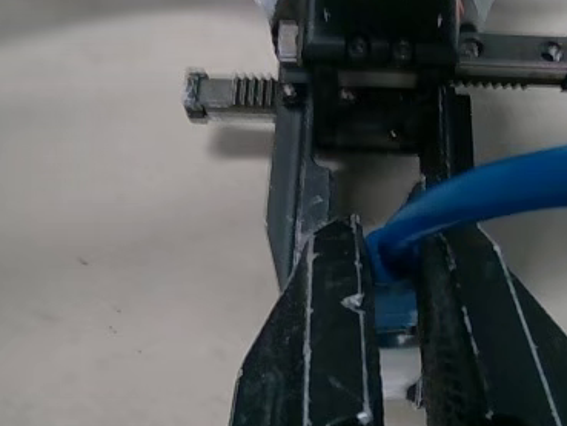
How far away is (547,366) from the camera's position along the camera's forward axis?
2.47 inches

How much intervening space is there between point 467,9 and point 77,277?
0.119 meters

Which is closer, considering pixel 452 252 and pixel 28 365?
pixel 452 252

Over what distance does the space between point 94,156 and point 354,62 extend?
88 mm

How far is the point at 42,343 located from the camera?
0.481 feet

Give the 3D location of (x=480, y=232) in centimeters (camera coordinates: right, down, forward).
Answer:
(2.6, 0.3, 8.0)

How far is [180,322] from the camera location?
0.149 metres

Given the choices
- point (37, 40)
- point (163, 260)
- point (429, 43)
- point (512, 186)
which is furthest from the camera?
point (37, 40)

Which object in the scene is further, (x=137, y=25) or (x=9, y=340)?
(x=137, y=25)

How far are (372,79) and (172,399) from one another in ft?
0.272

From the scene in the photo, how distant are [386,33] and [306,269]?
0.064m

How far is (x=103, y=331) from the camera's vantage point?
5.82 inches

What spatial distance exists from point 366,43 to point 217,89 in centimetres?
4.9

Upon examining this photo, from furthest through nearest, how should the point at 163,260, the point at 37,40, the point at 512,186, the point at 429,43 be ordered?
the point at 37,40, the point at 163,260, the point at 429,43, the point at 512,186

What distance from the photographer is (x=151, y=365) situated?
0.143m

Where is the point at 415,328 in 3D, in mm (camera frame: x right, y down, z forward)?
(22, 19, 101)

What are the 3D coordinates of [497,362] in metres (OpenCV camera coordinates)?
(0.022, 0.015, 0.063)

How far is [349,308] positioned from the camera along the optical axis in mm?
70

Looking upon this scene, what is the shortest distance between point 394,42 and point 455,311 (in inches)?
2.71

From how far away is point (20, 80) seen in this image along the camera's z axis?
0.194 metres

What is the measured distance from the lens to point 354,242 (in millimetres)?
81

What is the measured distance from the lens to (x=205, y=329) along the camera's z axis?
0.484 feet

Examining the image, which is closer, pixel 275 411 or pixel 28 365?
pixel 275 411
